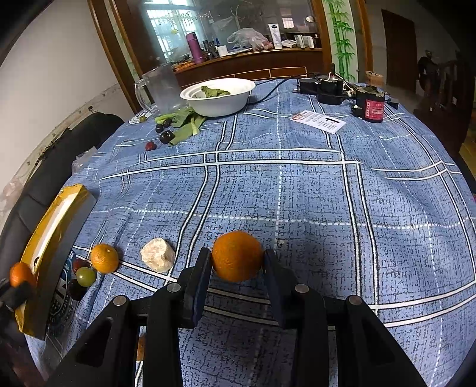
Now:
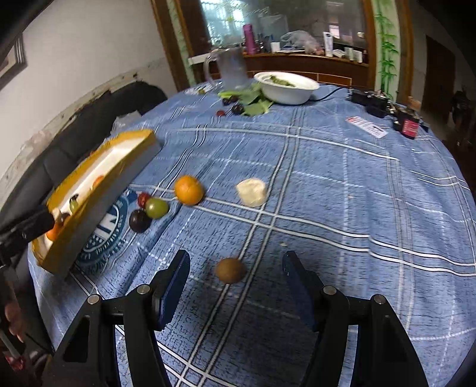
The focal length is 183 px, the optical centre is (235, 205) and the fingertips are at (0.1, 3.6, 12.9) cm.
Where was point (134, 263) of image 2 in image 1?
[77, 332]
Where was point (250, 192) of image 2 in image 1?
[152, 258]
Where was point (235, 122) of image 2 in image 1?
[154, 159]
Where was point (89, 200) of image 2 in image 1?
[40, 270]
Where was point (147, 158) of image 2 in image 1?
[84, 215]
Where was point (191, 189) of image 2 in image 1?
[102, 259]
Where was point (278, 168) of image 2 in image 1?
[191, 214]
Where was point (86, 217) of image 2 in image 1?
[42, 286]
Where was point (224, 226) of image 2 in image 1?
[136, 297]
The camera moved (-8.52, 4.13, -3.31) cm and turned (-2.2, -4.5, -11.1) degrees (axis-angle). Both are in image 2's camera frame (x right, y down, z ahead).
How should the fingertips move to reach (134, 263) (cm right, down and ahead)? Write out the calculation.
Match in image 1: (77, 332)
Lens distortion: too large to triangulate
Depth ≈ 16.0 cm
Right of the camera ≈ -10.3 cm
Down from the camera ≈ 5.9 cm
From the fingertips = (right, down, depth) - fingertips = (-10.3, 5.9, 16.0) - (0.1, 3.6, 12.9) = (-10.4, 2.3, 3.1) cm
Between the fingers? no
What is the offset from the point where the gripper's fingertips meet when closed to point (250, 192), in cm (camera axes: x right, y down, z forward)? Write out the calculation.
Match in image 1: (152, 258)
Lens distortion: too large to triangulate
Depth ≈ 18.6 cm
Right of the camera = (x - centre x) × depth / focal length = (250 - 235) × 18.6 / 183 = 1.5 cm
Down from the camera = (y - centre y) × depth / focal length = (192 - 205) × 18.6 / 183 = -1.3 cm
From the fingertips = (right, down, depth) - fingertips = (1.5, -1.3, 18.6) - (0.1, 3.6, 12.9) = (1.4, -4.9, 5.7) cm
Between the fingers? no
